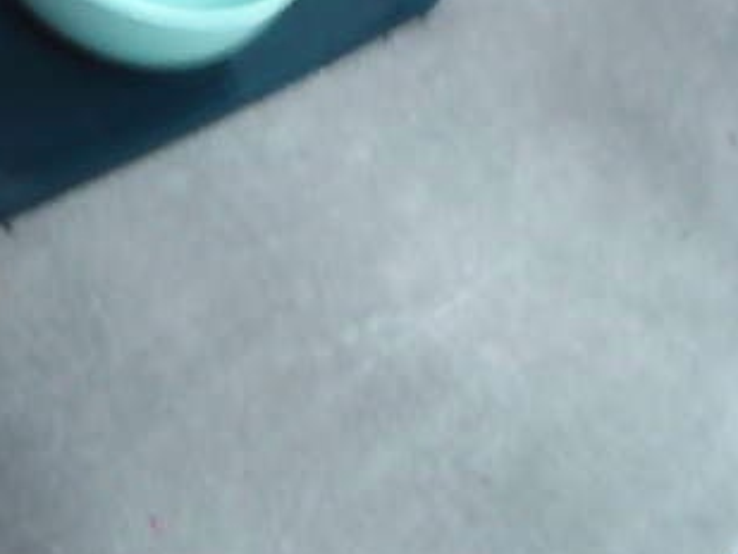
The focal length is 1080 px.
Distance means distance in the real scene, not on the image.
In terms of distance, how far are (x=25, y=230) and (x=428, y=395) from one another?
154 mm

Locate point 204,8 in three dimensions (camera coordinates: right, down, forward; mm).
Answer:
(-63, -103, 425)

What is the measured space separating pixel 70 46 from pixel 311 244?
0.11m

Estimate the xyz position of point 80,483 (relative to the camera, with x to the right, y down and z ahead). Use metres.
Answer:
(-0.090, 0.064, 0.329)

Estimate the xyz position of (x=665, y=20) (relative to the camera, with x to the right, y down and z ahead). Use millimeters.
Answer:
(146, -126, 562)

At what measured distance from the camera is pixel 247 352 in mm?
375

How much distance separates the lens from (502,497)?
39.0 centimetres

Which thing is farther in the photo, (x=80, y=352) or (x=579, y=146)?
(x=579, y=146)

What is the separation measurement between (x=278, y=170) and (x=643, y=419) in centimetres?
17.5

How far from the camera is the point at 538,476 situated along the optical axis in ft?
1.31

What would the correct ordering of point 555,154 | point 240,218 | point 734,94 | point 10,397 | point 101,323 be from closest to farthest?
point 10,397 → point 101,323 → point 240,218 → point 555,154 → point 734,94

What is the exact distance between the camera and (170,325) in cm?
36.8

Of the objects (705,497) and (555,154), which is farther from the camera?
(555,154)

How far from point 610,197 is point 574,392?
10.4 cm

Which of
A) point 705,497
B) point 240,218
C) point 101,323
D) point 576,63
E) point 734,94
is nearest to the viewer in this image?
point 101,323

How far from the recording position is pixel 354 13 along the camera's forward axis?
47.1 cm

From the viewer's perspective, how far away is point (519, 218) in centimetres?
45.8

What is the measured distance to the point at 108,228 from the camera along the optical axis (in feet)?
1.24

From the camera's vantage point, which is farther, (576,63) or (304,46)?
(576,63)

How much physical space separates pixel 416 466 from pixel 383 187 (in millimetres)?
117

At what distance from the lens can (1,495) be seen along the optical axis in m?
0.32

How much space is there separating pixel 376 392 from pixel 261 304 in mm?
52

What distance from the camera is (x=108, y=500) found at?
33.0 cm
